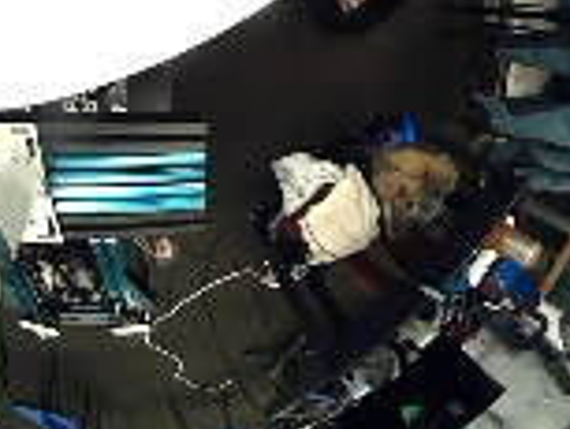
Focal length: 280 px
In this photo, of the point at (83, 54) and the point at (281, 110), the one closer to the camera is the point at (83, 54).
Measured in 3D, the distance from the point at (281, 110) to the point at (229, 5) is 90.4 centimeters.
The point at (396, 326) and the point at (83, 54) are 78.7 centimeters apart.
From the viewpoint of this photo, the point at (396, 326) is 67.4 centimeters away.
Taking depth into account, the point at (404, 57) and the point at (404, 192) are 73.8 centimeters apart.
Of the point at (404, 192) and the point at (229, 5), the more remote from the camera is the point at (404, 192).
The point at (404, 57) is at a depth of 117.8 centimeters.
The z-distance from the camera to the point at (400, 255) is 140.9 centimeters.
